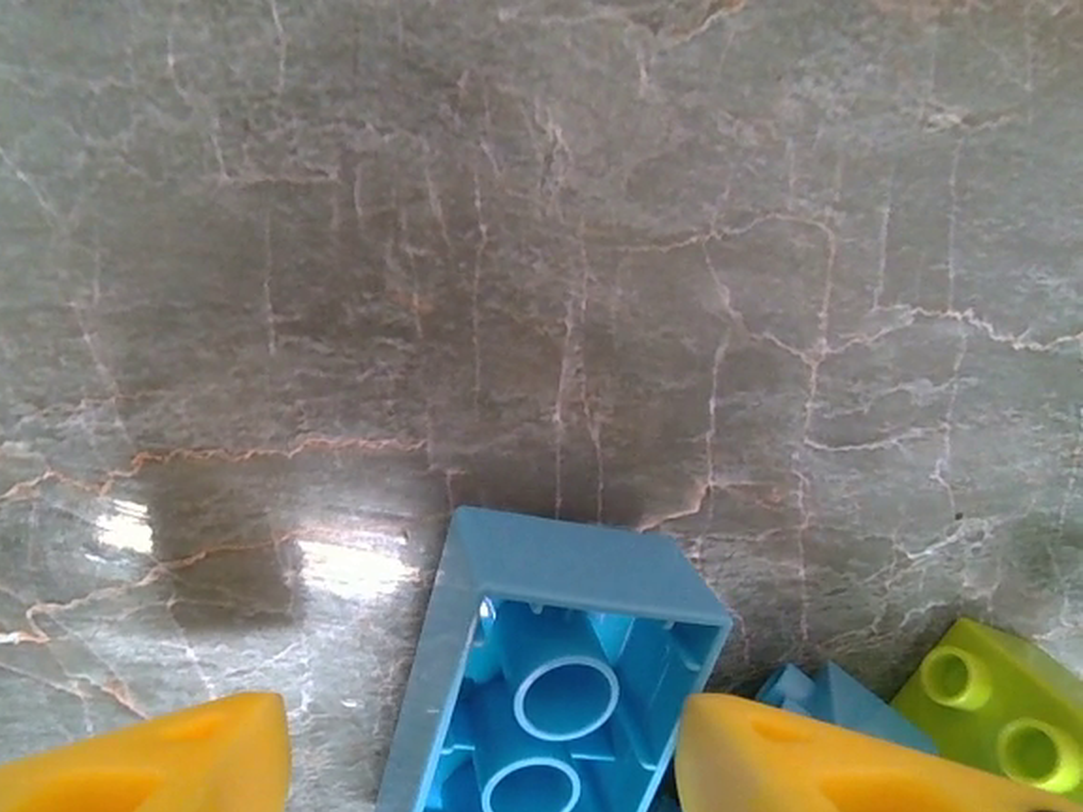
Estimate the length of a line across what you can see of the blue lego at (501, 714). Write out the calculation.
Physical span ~ 3.7 cm
Opposite edges: (406, 689), (670, 761)
Span in the image = sqrt((670 - 406)**2 + (761 - 689)**2) = 274 px
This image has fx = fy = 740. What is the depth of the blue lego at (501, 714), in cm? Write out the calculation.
Distance from the camera = focal length * physical span / span in the image = 740 * 3.7 / 274 = 10.0 cm
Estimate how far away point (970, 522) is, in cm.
11.6
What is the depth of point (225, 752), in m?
0.074
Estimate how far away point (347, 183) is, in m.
0.084
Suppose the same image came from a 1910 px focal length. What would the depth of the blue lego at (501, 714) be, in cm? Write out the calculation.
Distance from the camera = focal length * physical span / span in the image = 1910 * 3.7 / 274 = 25.8 cm
